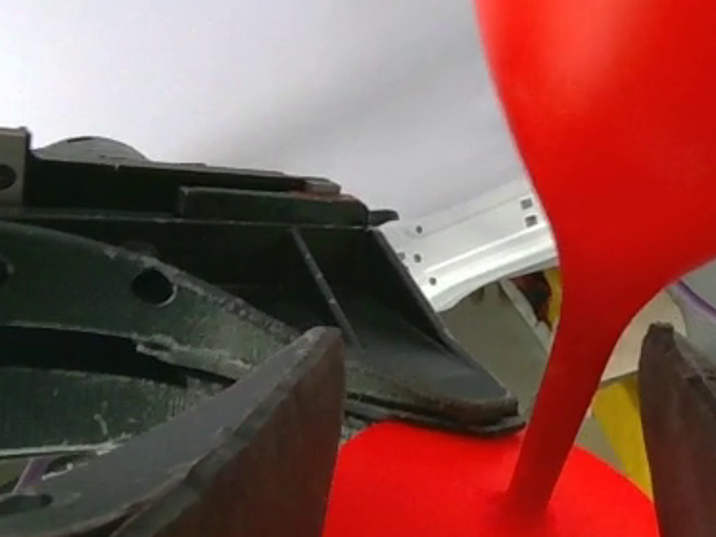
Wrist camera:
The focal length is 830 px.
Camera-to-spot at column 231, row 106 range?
74.7 centimeters
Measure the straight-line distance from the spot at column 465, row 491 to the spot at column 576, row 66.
8.8 centimeters
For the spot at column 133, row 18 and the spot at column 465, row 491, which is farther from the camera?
the spot at column 133, row 18
